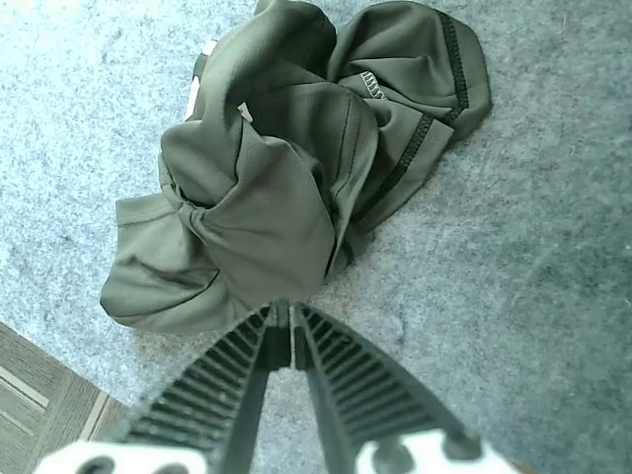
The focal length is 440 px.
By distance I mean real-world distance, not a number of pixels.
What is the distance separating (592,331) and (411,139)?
0.456ft

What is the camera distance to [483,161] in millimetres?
252

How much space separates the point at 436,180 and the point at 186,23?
0.644 feet

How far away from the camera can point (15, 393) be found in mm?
1124

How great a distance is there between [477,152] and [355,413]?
0.671ft

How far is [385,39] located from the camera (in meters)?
0.26

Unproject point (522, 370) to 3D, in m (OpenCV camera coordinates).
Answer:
(0.113, 0.072, 0.243)

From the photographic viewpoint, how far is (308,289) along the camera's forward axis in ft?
0.77

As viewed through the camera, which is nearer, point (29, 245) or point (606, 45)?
point (606, 45)

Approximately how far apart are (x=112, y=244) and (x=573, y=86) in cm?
29.9

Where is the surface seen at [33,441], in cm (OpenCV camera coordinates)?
(-69.8, 50.7, 110.3)

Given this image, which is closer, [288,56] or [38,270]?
[288,56]

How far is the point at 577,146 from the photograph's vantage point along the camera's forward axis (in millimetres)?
241

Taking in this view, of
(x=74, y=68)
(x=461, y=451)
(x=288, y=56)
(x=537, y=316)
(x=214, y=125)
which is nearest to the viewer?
(x=461, y=451)

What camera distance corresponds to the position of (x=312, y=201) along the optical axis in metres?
0.21

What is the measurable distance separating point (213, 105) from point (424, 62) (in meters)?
0.14

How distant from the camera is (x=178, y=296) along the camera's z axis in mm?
272

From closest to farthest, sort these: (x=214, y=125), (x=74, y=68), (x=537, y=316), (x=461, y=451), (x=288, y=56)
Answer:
1. (x=461, y=451)
2. (x=214, y=125)
3. (x=288, y=56)
4. (x=537, y=316)
5. (x=74, y=68)

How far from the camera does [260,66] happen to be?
7.59 inches

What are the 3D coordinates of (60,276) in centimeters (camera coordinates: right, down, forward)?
(-17.8, 2.8, 31.5)

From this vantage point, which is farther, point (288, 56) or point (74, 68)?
point (74, 68)

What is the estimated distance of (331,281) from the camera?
27.0 cm

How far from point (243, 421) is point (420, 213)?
0.19 metres
